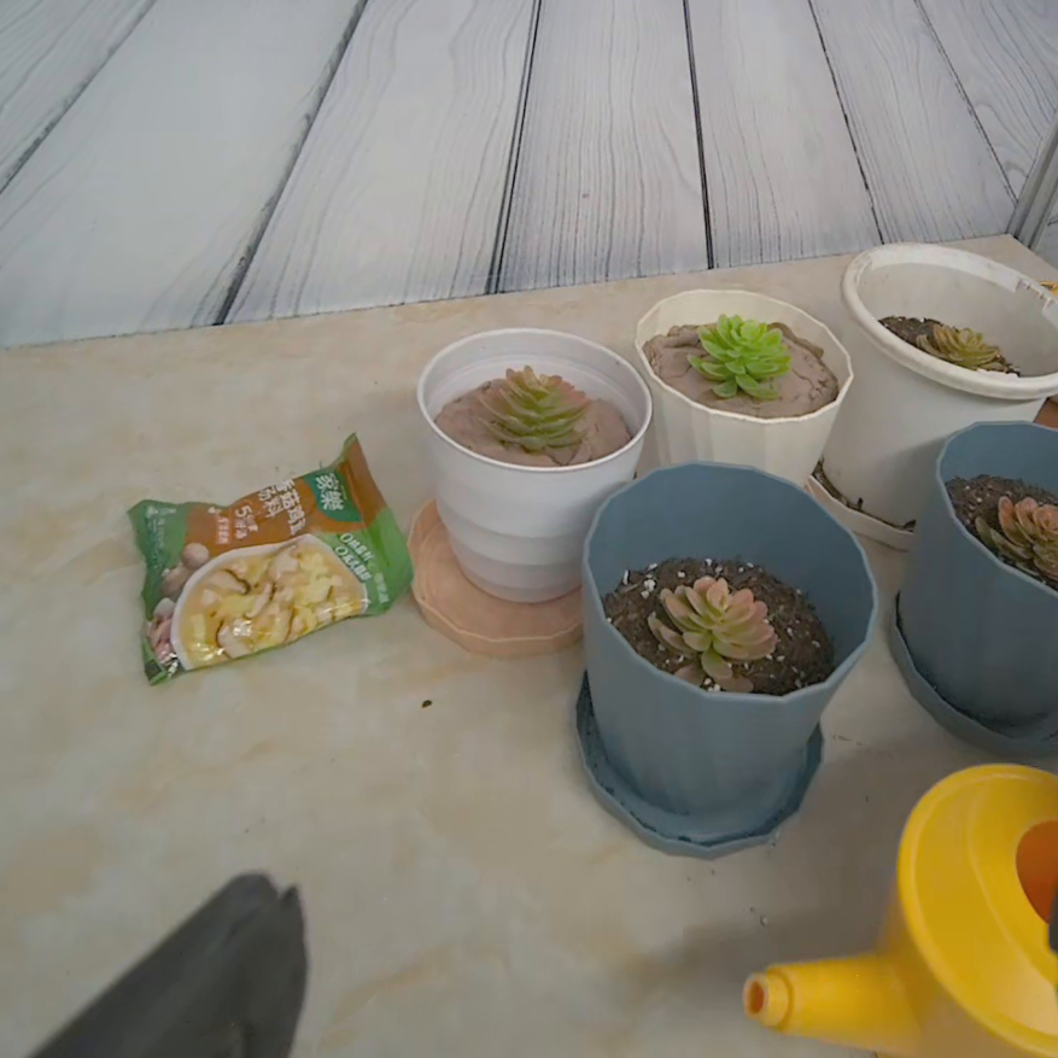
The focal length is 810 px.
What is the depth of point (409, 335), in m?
0.673
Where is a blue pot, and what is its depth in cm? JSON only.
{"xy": [1006, 642], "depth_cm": 42.2}
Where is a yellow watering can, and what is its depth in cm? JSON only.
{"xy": [951, 999], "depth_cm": 26.8}
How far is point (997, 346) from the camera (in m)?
0.569
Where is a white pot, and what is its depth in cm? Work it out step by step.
Position in the image: (516, 510)
Edge pixels: (520, 329), (568, 591)
Apparent size = sqrt((568 - 520)^2 + (591 - 329)^2) = 266 px
Real size ≈ 15.2 cm
Distance from the camera = focal length * real size / apparent size = 810 * 15.2 / 266 = 46.3 cm
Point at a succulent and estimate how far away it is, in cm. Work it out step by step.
Position in the image: (717, 631)
Edge pixels: (664, 614), (768, 653)
Apparent size = sqrt((768 - 664)^2 + (653 - 614)^2) = 111 px
Real size ≈ 5.2 cm
Distance from the camera = focal length * real size / apparent size = 810 * 5.2 / 111 = 37.9 cm
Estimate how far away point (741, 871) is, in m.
0.397
